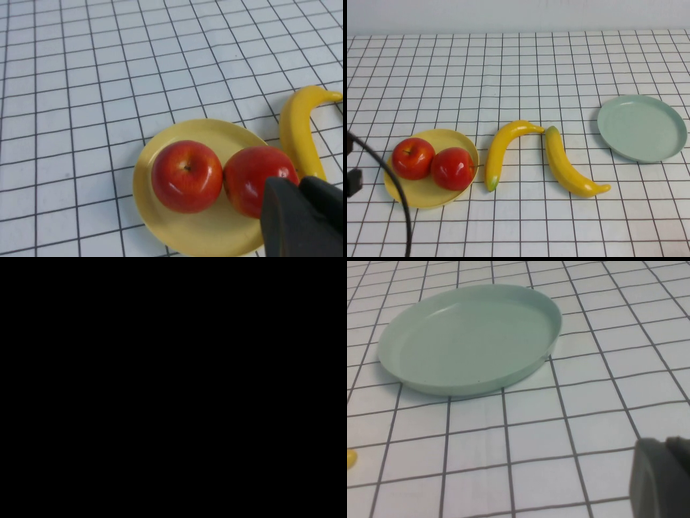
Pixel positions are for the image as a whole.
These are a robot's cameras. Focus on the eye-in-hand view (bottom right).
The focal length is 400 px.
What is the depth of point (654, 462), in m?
0.100
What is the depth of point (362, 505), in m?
0.294
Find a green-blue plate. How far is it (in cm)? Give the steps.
Pixel: (467, 340)
Edge pixels: (377, 355), (561, 328)
Span in the image = sqrt((561 - 377)^2 + (355 - 328)^2) = 186 px
Real span ≈ 18.6 cm
Depth = focal length * real span / span in the image = 400 * 18.6 / 186 = 40.0 cm
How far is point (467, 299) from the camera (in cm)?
48.7
